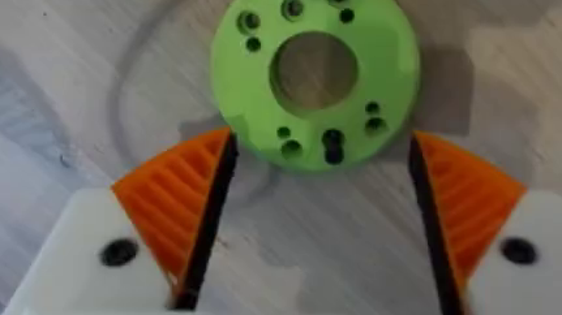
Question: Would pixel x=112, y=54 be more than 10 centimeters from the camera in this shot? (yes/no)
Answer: Yes.

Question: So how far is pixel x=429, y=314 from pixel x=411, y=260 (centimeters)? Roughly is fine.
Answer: 4 centimeters.

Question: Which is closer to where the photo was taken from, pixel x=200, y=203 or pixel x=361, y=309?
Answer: Pixel x=200, y=203.

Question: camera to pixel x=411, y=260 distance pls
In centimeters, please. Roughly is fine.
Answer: 25 centimeters.

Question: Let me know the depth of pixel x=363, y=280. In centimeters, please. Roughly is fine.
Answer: 25 centimeters.

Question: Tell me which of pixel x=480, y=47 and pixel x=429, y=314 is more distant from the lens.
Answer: Pixel x=429, y=314.

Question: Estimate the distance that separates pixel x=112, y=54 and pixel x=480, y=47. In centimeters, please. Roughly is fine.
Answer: 17 centimeters.

